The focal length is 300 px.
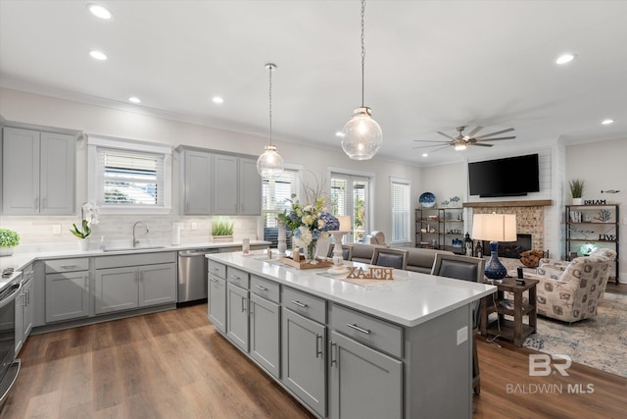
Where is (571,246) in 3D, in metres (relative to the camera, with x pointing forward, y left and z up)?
(6.61, -5.66, -0.82)

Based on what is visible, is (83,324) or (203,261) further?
(203,261)

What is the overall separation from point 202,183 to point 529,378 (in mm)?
4716

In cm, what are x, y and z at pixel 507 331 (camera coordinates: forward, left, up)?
(339, -218, -136)

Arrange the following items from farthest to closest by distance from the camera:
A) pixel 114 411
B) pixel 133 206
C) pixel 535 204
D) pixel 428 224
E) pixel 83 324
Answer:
pixel 428 224 → pixel 535 204 → pixel 133 206 → pixel 83 324 → pixel 114 411

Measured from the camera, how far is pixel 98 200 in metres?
4.29

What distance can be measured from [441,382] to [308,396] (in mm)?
881

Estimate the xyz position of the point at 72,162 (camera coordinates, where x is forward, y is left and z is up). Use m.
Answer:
(3.99, 3.18, 0.62)

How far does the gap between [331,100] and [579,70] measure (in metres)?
2.87

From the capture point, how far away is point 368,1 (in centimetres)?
229

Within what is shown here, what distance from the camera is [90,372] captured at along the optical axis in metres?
2.67

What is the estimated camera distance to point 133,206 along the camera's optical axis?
452 centimetres

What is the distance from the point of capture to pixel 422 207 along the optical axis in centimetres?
915

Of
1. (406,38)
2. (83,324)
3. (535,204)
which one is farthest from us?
(535,204)

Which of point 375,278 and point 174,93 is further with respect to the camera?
point 174,93

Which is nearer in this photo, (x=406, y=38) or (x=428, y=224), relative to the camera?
(x=406, y=38)

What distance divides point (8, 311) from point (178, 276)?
2135mm

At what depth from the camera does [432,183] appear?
30.3 feet

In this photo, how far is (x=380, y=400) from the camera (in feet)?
5.06

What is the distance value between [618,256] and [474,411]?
6.34m

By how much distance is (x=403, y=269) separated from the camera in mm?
3047

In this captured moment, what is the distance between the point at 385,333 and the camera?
1.53 meters

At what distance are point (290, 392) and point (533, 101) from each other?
487 centimetres
